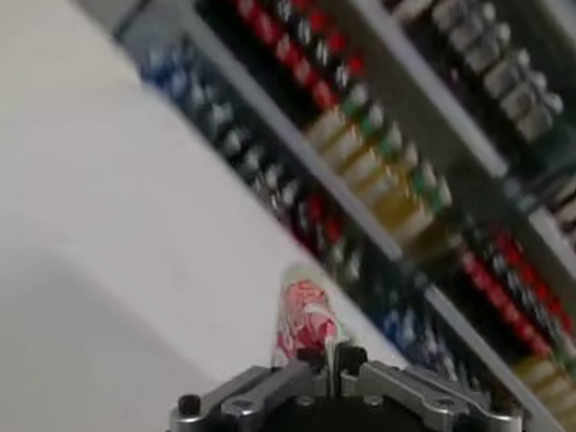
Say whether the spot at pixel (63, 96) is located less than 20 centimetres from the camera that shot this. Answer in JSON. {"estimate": false}
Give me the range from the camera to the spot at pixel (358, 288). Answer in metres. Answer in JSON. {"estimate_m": 1.368}
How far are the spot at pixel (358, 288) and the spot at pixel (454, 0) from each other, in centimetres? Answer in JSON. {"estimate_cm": 79.6}
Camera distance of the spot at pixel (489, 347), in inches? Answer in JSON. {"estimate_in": 53.3}
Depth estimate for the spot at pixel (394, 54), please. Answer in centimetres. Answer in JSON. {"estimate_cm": 143.4}
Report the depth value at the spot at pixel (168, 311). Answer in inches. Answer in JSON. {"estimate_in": 14.5}
